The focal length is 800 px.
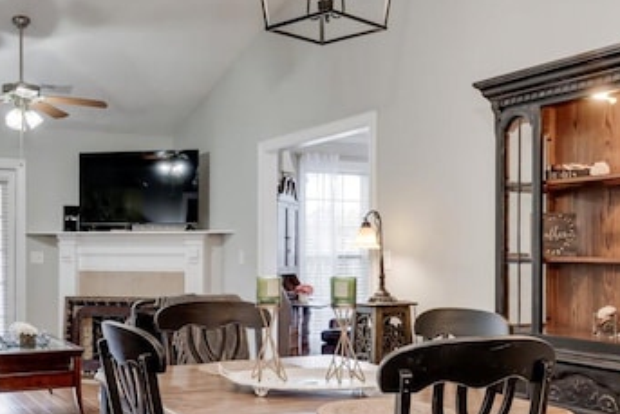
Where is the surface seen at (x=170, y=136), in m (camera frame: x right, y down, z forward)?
(-1.43, -0.72, 8.17)

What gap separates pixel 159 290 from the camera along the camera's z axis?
7.25 metres

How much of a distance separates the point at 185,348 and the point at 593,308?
5.83 ft

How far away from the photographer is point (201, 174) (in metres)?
7.40

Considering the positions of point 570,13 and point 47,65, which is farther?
point 47,65

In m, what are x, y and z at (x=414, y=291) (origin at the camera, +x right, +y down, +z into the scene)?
(0.60, 0.49, 4.58)

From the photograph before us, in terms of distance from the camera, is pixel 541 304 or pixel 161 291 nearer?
pixel 541 304

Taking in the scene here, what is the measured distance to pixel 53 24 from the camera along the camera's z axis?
5781 mm

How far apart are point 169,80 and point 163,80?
0.15ft

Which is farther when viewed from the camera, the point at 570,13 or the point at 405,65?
the point at 405,65

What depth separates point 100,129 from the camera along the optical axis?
7936 millimetres

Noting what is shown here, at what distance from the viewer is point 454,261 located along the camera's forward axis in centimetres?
429

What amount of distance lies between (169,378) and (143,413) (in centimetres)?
61

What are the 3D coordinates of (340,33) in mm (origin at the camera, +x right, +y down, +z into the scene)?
(198, -1143, 5374)

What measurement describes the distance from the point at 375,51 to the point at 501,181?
1.59m

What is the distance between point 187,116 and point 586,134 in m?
4.77

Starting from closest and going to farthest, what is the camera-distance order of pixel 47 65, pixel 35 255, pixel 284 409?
1. pixel 284 409
2. pixel 47 65
3. pixel 35 255

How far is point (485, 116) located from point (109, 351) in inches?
97.4

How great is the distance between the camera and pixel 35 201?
7669 millimetres

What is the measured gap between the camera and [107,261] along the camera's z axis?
7.40 meters

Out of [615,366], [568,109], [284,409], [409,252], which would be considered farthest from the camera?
[409,252]

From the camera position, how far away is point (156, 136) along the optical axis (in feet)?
26.8

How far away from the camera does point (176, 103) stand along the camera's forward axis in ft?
24.3
